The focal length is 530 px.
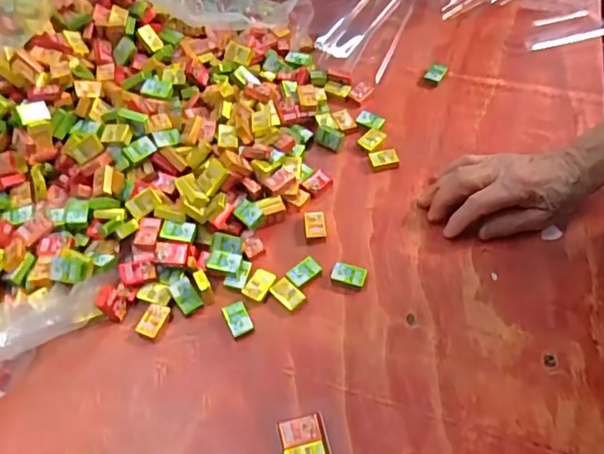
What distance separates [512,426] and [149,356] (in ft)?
0.841

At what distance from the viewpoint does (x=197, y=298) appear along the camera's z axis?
1.332 ft

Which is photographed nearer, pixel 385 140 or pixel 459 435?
pixel 459 435

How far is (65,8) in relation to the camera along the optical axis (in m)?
0.546

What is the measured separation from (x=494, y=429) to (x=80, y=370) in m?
0.290

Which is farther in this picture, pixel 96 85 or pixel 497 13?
pixel 497 13

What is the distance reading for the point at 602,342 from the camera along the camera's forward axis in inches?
15.44

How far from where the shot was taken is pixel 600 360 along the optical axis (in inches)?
15.18

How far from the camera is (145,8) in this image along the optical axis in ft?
1.859

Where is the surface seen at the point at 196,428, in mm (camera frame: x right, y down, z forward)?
(-71, 136, 360)

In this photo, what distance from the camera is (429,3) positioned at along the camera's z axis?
62.3 cm

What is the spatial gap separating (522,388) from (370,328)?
112 mm

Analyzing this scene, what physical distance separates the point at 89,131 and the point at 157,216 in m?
0.112

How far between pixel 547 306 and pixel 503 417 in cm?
9.8

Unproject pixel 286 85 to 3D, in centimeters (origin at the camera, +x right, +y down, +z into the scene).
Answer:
(-1.5, -13.7, 51.7)

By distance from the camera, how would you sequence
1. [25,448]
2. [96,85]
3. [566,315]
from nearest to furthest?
[25,448], [566,315], [96,85]

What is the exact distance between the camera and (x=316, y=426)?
34.9cm

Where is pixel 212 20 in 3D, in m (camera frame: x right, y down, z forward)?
(-0.089, -0.204, 0.530)

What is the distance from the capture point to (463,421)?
14.16 inches

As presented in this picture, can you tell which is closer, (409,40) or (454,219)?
(454,219)

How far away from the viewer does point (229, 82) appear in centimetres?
51.2

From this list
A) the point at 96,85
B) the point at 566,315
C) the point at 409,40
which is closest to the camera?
the point at 566,315

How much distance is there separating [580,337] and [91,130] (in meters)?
0.434
